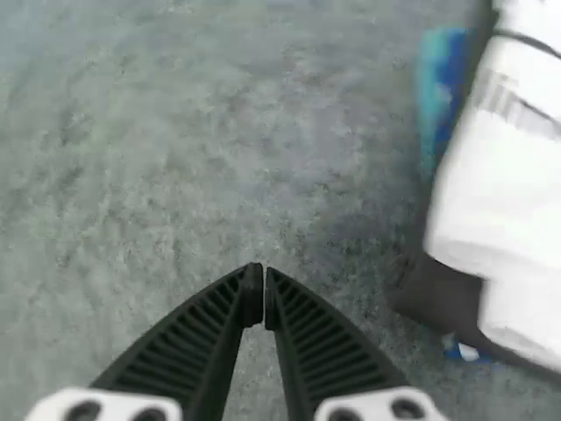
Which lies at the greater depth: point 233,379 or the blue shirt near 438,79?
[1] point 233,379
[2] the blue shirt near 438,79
2
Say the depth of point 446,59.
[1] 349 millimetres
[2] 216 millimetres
2
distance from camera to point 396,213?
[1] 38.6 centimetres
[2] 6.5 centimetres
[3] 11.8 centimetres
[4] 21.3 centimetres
4
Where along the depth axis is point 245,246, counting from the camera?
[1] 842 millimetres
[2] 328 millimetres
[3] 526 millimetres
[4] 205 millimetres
4
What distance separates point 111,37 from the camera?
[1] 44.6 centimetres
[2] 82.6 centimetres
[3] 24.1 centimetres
3
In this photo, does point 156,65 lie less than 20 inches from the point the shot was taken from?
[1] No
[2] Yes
2
